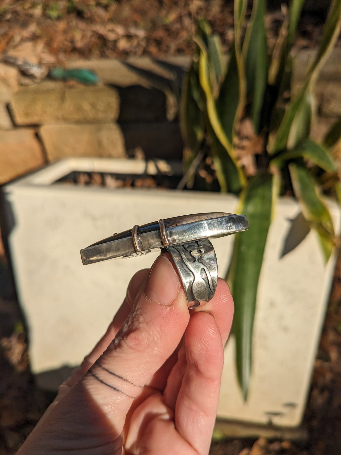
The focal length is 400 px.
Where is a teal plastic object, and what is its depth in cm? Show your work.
Position in the image: (74, 75)
Edges: (48, 72), (98, 78)
Apparent span = sqrt((98 - 48)**2 + (78 - 72)**2) = 50 px
Physical span ~ 11.7 cm
Distance = focal length * physical span / apparent span = 400 * 11.7 / 50 = 93.6 cm
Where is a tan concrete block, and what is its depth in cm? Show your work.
Position in the image: (64, 104)
Edges: (10, 104), (119, 103)
Apparent span = sqrt((119 - 10)**2 + (104 - 103)**2) = 109 px
Physical span ~ 25.3 cm
Distance = focal length * physical span / apparent span = 400 * 25.3 / 109 = 92.8 cm
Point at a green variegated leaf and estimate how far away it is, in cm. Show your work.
Position in the image: (249, 268)
Edges: (244, 397), (258, 175)
Apparent span = sqrt((258 - 244)**2 + (397 - 175)**2) = 222 px
Physical span ~ 36.7 cm
Distance = focal length * physical span / apparent span = 400 * 36.7 / 222 = 66.1 cm
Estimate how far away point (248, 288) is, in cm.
65.6
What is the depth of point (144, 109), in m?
0.902
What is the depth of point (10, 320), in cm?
100.2
